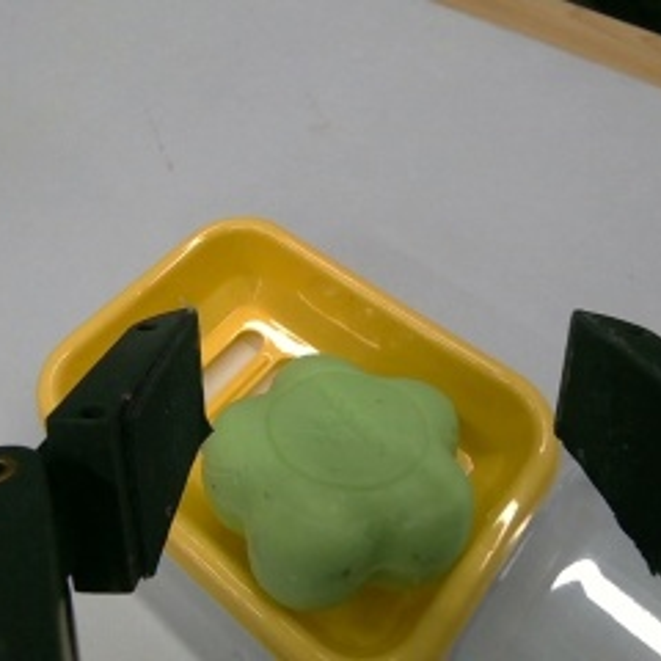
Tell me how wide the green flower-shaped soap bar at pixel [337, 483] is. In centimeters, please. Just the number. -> 6.0
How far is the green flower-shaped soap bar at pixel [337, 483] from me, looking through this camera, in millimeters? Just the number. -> 138
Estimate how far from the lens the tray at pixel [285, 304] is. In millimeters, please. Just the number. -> 204
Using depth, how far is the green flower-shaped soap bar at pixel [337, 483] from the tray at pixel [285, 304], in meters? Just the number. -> 0.081
